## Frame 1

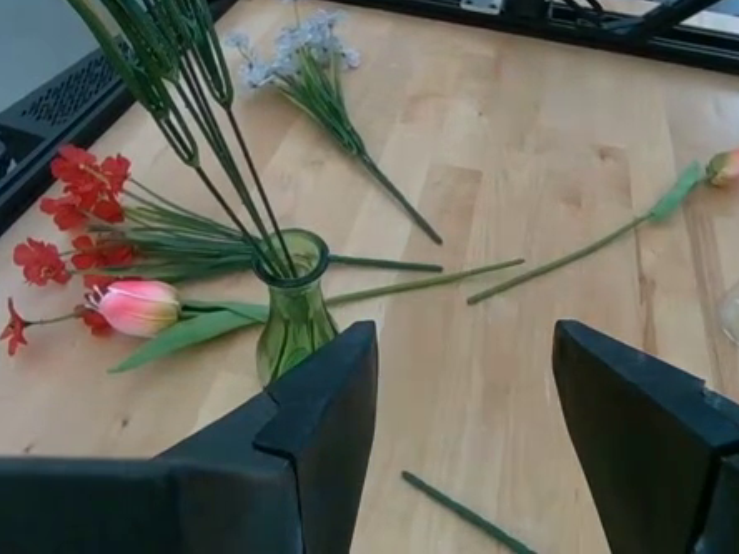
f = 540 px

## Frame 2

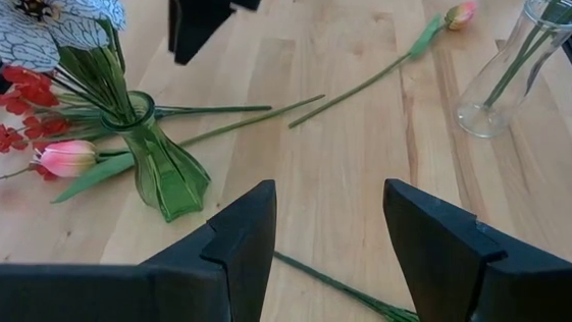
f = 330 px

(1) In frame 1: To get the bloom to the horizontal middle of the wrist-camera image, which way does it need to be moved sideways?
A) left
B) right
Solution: B)
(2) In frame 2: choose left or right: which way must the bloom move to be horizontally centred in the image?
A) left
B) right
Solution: B)
